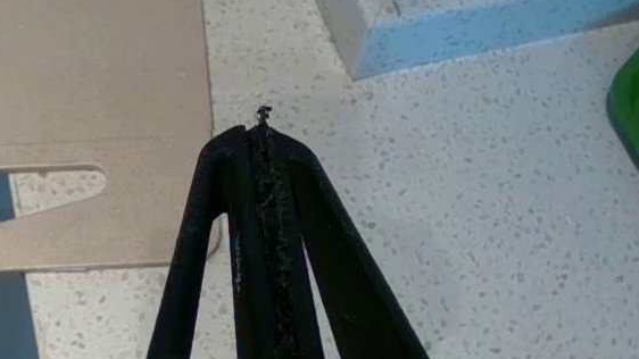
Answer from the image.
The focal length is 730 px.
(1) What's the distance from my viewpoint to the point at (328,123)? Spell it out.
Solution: Three hundred fifty-five millimetres.
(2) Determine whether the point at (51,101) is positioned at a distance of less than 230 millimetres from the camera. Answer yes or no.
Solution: No.
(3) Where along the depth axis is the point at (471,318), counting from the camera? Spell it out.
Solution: Three hundred twenty-three millimetres.
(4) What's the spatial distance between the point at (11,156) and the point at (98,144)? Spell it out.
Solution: Forty millimetres.
